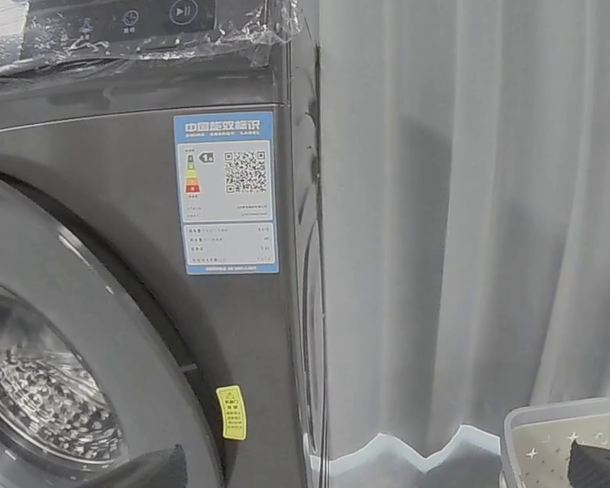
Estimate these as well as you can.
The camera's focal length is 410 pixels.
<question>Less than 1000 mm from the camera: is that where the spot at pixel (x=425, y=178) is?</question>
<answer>Yes.</answer>
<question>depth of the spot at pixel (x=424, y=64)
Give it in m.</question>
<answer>0.645 m.</answer>
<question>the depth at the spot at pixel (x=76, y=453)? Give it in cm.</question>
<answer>46.5 cm.</answer>
